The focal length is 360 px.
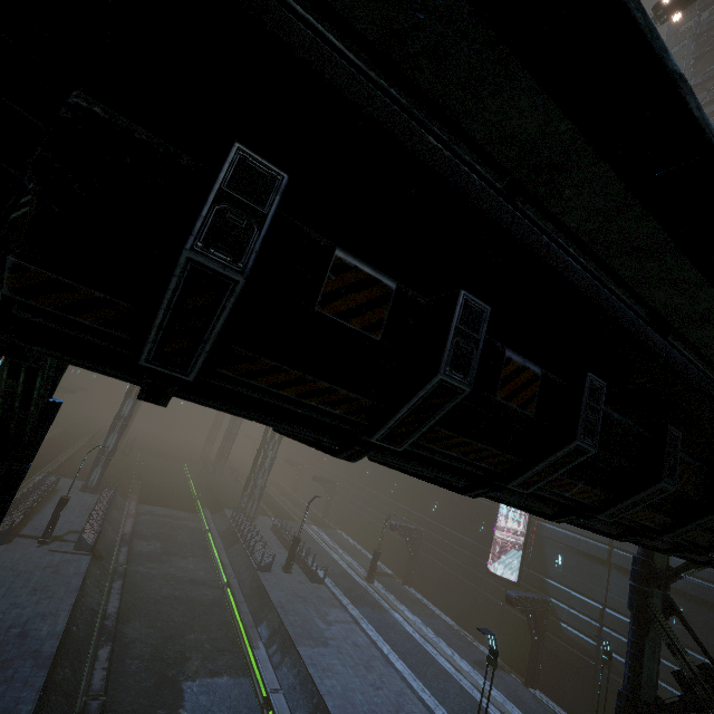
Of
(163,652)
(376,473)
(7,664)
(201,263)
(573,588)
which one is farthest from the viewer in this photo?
(376,473)

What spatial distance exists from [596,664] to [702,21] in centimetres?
7068

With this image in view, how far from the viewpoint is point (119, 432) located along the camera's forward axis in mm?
30641

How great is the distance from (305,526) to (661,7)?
180 ft

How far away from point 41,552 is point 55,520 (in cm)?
166

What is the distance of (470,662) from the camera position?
71.7 ft

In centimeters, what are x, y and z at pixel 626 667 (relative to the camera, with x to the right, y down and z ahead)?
(646, 745, 856)

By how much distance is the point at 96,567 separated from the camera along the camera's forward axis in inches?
805

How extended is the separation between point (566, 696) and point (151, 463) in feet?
173

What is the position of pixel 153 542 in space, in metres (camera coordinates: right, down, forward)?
(-15.30, 13.96, 26.83)

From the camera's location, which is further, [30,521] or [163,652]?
[30,521]

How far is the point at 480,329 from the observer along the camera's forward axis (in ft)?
6.84

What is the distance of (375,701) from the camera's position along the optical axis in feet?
51.7

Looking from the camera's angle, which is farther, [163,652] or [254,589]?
[254,589]

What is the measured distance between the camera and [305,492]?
55.8m

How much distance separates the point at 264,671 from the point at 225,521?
20.5 metres

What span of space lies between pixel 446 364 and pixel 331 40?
164 cm

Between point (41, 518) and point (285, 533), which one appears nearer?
point (41, 518)

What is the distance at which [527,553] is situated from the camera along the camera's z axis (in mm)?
24688

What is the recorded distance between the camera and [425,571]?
31.2 m

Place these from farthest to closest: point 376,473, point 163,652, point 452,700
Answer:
point 376,473, point 452,700, point 163,652

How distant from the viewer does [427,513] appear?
110ft

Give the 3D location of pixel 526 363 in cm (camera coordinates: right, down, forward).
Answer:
(117, 4, 247)
